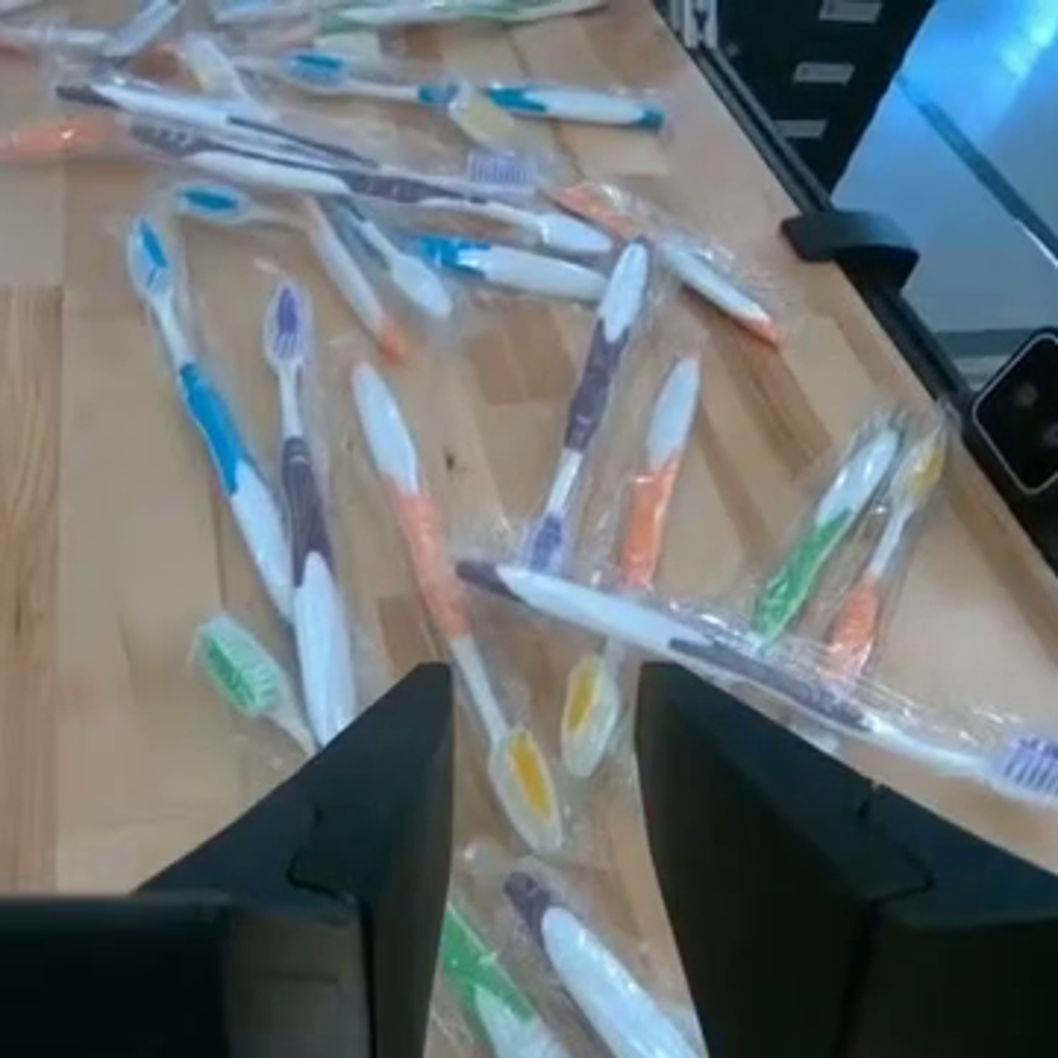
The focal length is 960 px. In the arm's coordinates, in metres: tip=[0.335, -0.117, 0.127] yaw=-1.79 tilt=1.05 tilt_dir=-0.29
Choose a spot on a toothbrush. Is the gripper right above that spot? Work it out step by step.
Toothbrush: at (515, 759)
Going straight down, the gripper lands at: (449, 1007)
Offset right in the image ≈ 0.014 m
Offset up in the image ≈ 0.055 m
Image right, in the arm's axes = (cos(yaw), sin(yaw)) = (cos(-1.79), sin(-1.79)) = (-0.217, -0.976)
Image up, in the arm's axes = (-sin(yaw), cos(yaw)) = (0.976, -0.217)
Move = offset right × image right + offset up × image up = 0.014 × (-0.217, -0.976) + 0.055 × (0.976, -0.217) = (0.051, -0.026) m
New position = tip + move = (0.335, -0.117) + (0.051, -0.026) = (0.386, -0.143) m
Length of the move = √(0.051² + (-0.026)²) = 0.057 m
Lined up (within 0.02 m)? 0.057 ≥ 0.02, so no
